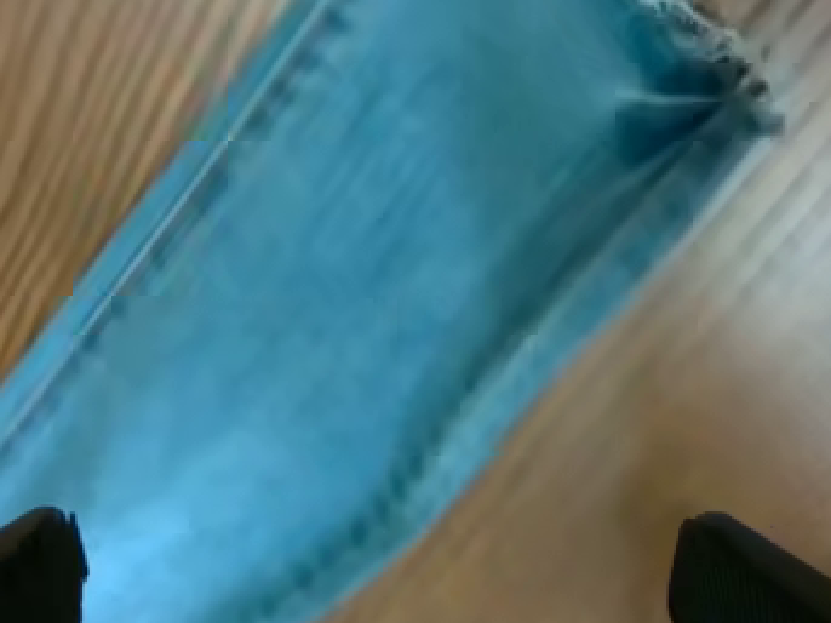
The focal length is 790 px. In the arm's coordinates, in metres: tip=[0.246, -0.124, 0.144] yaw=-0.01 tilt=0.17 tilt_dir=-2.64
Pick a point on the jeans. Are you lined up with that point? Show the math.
Jeans: at (483, 129)
Where the gripper would land: (458, 126)
Gap right in the picture ≈ 0.007 m
Gap up in the picture ≈ 0.000 m
Picture right, in the arm's axes = (cos(yaw), sin(yaw)) = (cos(-0.01), sin(-0.01)) = (1.000, -0.010)
Picture up, in the arm's axes = (-sin(yaw), cos(yaw)) = (0.010, 1.000)
Move = gap right × picture right + gap up × picture up = 0.007 × (1.000, -0.010) + 0.000 × (0.010, 1.000) = (0.007, 0.000) m
Target = tip + move = (0.246, -0.124) + (0.007, 0.000) = (0.253, -0.124) m
Distance to move = √(0.007² + 0.000²) = 0.007 m
Lined up (within 0.02 m)? 0.007 < 0.02, so yes
